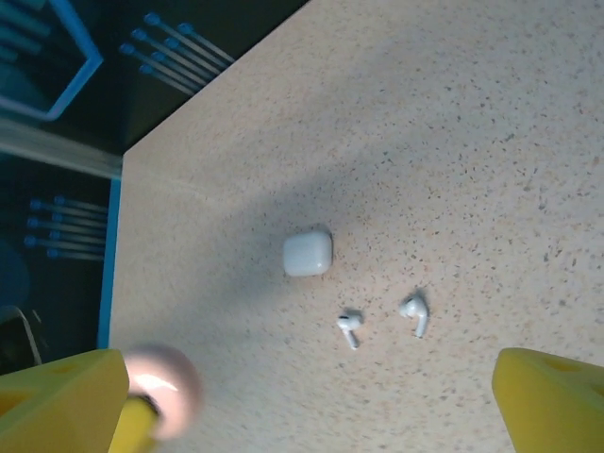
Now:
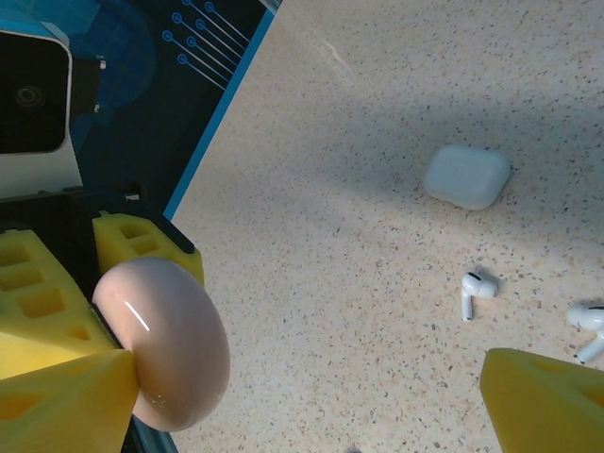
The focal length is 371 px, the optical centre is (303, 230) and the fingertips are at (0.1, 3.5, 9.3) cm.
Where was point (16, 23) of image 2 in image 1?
out of view
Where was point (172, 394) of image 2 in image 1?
out of view
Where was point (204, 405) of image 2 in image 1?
out of view
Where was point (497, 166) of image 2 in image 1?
[321, 240]
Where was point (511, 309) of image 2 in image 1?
[374, 326]
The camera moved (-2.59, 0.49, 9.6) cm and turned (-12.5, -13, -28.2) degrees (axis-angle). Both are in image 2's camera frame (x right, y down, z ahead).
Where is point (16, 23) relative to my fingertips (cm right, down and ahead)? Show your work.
In image 1: out of view, so can't triangulate
Estimated depth ~ 11.3 cm
Right of the camera = (x - centre x) * depth / focal length = (16 - 303) * 11.3 / 371 = -8.7 cm
Down from the camera = (y - centre y) * depth / focal length = (23 - 230) * 11.3 / 371 = -6.3 cm
From the fingertips = (right, down, depth) - fingertips = (-8.7, -6.3, 11.3) - (0.1, 3.5, 9.3) = (-8.8, -9.8, 2.0) cm
Between the fingers? no
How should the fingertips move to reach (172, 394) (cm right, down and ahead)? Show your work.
In image 1: out of view, so can't triangulate
Estimated depth ~ 9.0 cm
Right of the camera = (x - centre x) * depth / focal length = (172 - 303) * 9.0 / 371 = -3.2 cm
Down from the camera = (y - centre y) * depth / focal length = (394 - 230) * 9.0 / 371 = 4.0 cm
From the fingertips = (right, down, depth) - fingertips = (-3.2, 4.0, 9.0) - (0.1, 3.5, 9.3) = (-3.3, 0.5, -0.3) cm
Between the fingers? maybe
